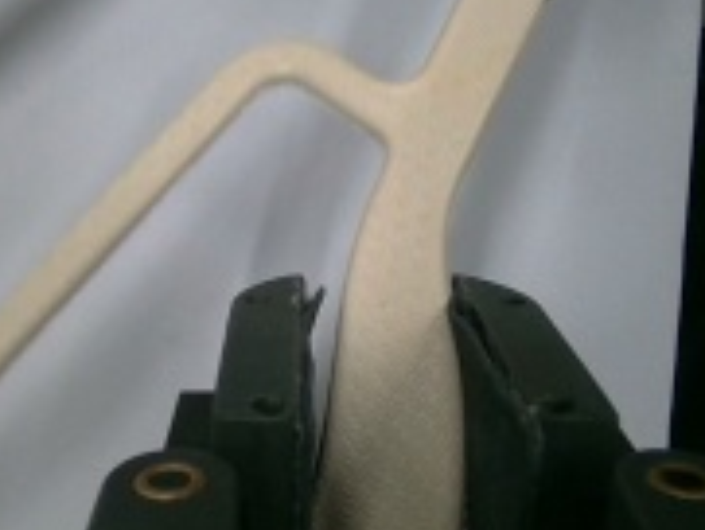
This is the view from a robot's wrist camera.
distance from camera to pixel (72, 114):
13.8 cm.
pixel (134, 60) distance from lens:
14.2 cm.
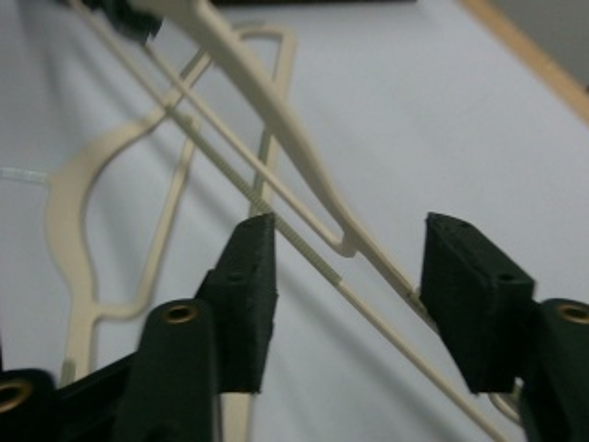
distance from camera to pixel (446, 232):
9.2 cm.
pixel (186, 293) distance from lens:
21.8 cm.
